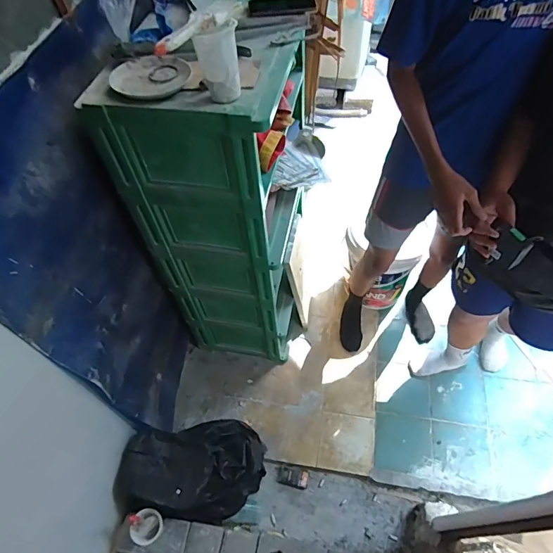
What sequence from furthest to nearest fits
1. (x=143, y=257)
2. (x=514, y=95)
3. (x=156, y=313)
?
(x=156, y=313), (x=143, y=257), (x=514, y=95)

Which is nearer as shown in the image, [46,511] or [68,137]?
[68,137]

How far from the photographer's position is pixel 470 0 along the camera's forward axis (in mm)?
715

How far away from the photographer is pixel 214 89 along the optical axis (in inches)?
28.74

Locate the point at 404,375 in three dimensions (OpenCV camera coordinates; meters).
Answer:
(0.528, 0.406, 1.616)

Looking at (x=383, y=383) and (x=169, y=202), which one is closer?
(x=169, y=202)

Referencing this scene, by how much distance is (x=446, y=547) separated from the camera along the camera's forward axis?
1.269m

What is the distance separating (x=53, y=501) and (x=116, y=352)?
0.394 m

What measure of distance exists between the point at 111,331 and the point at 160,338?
0.977 ft

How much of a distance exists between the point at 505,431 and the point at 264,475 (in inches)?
36.08

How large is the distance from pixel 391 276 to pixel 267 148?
2.802ft

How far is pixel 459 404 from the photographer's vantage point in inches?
60.74

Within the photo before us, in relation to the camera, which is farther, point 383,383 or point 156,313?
point 383,383

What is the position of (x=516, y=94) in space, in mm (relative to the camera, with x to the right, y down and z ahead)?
(508, -386, 834)

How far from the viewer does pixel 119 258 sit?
1098mm

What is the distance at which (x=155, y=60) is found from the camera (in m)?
0.864

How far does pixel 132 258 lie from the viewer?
116.0cm

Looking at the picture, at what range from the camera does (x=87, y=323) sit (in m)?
1.000

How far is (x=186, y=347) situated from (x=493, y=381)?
125.6 cm

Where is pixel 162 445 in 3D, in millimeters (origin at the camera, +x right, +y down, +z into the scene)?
(-364, 540, 1261)

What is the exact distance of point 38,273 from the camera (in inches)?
32.08

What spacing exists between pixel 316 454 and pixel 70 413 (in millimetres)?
888

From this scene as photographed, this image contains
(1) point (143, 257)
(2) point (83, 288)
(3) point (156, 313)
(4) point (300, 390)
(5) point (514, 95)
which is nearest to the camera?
(5) point (514, 95)
